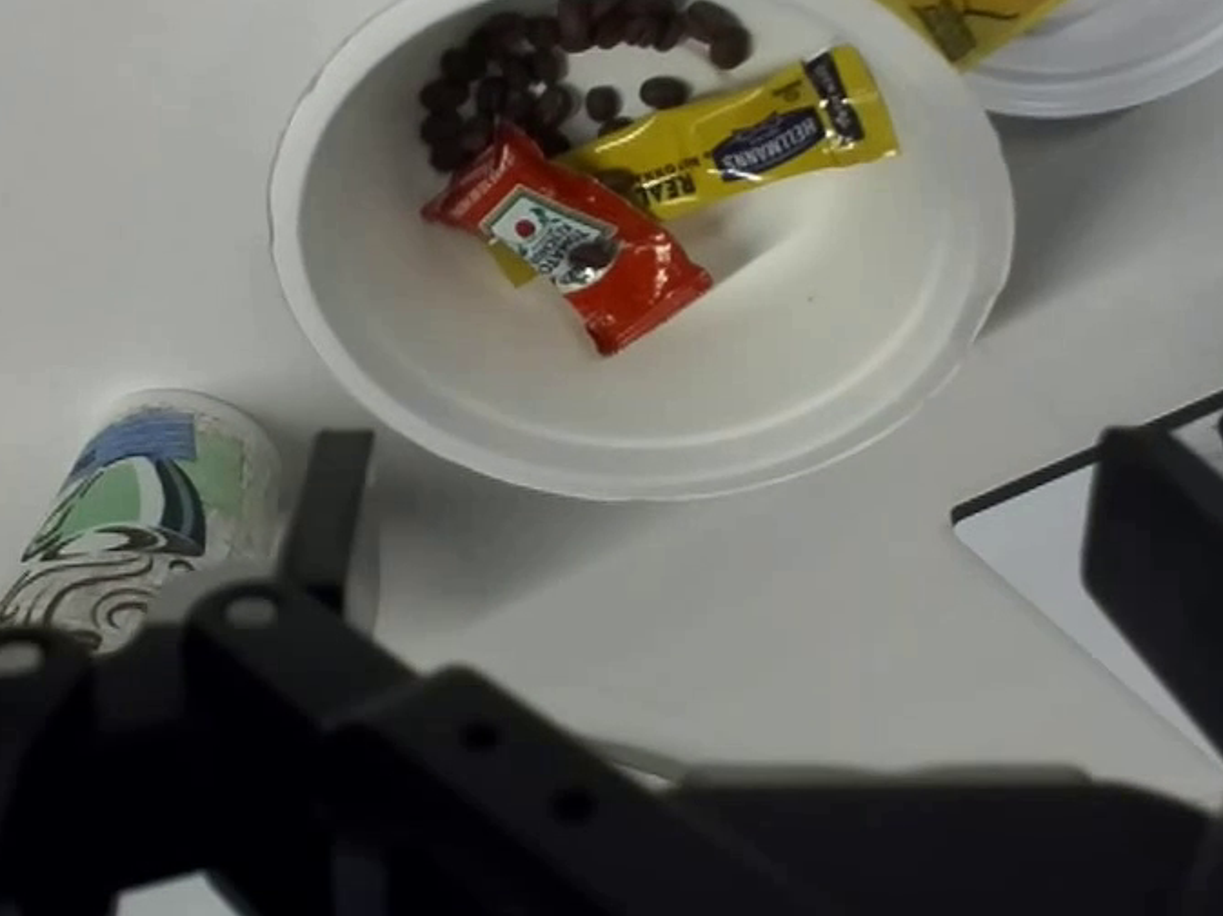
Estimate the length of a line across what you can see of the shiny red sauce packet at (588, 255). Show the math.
Physical size ≈ 6.4 cm
Opposite edges: (472, 165), (670, 319)
Apparent size = √((670 − 472)² + (319 − 165)²) = 251 px
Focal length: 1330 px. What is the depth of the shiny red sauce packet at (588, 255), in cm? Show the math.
Depth = focal length × physical size ÷ apparent size = 1330 × 6.4 ÷ 251 = 33.9 cm
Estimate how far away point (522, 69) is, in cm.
30.5
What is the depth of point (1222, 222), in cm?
32.6
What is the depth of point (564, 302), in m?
0.352
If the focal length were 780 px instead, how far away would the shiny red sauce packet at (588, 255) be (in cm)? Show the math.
Depth = focal length × physical size ÷ apparent size = 780 × 6.4 ÷ 251 = 19.9 cm
